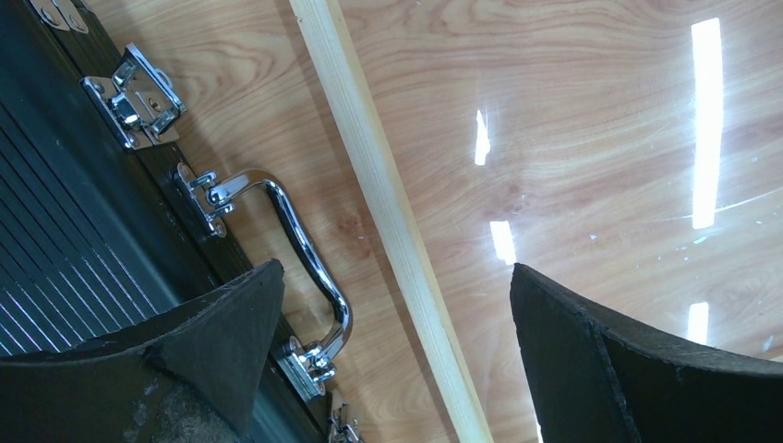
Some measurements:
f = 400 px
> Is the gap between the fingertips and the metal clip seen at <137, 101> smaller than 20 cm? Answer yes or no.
Yes.
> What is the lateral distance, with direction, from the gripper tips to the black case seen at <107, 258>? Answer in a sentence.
I need to move sideways to line up with the black case seen at <107, 258>, and the move is 101 mm left.
